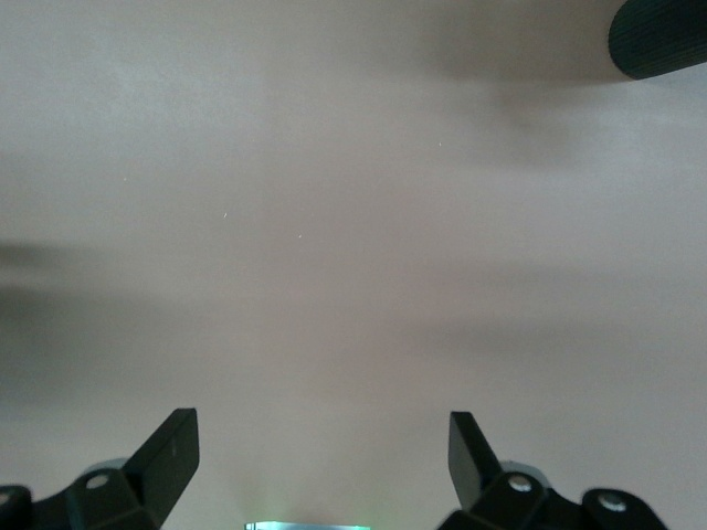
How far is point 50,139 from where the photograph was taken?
0.517 metres

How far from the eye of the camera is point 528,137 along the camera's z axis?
1.726 feet

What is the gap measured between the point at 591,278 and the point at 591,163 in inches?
5.93

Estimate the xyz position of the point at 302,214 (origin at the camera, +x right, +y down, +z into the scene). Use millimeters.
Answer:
(-69, -66, 543)

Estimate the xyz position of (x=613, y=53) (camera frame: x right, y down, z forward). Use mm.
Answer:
(304, -252, 499)

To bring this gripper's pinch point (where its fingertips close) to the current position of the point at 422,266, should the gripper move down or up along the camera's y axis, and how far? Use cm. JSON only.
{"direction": "up", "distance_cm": 6.0}

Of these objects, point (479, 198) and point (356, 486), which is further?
point (356, 486)

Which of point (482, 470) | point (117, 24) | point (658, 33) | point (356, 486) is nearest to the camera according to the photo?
point (482, 470)

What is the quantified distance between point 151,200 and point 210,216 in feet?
0.247

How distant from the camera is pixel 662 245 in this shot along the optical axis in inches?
22.02

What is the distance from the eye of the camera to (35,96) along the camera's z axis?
50.6 cm

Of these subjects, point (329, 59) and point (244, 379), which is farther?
point (244, 379)

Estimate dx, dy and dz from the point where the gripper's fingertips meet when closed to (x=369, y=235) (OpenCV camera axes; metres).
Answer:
(0.028, -0.100, 0.387)

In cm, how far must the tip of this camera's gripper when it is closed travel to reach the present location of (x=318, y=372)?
44.0

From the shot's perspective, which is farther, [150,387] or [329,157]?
[150,387]

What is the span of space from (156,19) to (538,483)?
1.910 feet

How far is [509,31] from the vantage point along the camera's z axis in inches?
19.61

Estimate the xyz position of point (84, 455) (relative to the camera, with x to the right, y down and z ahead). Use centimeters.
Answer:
(-39.7, 27.6, 61.8)

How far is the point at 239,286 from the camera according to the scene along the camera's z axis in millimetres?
563

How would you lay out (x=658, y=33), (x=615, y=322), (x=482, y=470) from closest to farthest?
(x=482, y=470) < (x=658, y=33) < (x=615, y=322)

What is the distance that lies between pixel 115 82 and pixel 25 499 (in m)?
0.510

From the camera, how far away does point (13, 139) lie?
51.6 centimetres

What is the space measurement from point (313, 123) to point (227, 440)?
17.97 inches

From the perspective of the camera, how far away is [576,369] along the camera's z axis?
0.598 m

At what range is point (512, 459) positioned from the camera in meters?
0.629

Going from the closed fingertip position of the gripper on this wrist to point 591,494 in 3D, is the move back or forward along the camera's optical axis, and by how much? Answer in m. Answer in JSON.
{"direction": "back", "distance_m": 0.066}

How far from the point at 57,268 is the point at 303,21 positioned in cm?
44.1
